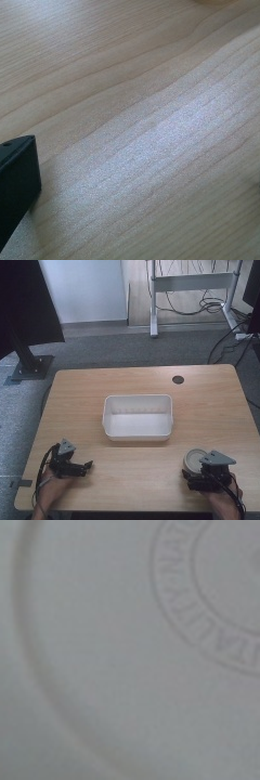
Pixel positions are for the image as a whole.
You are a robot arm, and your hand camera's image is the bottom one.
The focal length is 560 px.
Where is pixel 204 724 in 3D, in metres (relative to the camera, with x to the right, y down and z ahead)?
(0.010, 0.009, 0.071)

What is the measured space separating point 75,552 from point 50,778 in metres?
0.033

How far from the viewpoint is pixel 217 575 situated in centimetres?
8.0

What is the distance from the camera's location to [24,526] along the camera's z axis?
0.083 metres

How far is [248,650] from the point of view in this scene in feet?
0.247

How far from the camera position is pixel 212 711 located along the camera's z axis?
0.072 meters

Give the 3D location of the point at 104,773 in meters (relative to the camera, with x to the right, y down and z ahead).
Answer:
(-0.003, 0.014, 0.067)

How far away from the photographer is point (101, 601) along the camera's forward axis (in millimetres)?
79

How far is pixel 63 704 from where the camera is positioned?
7.2 centimetres

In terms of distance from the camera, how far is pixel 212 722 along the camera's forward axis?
0.233 feet

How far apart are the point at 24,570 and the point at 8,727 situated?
0.077ft

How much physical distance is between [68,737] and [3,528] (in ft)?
0.106

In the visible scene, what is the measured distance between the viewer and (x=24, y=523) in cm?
8.3

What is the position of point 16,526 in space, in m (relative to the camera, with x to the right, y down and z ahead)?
(-0.016, -0.018, 0.082)

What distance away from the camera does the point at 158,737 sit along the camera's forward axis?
0.070 meters
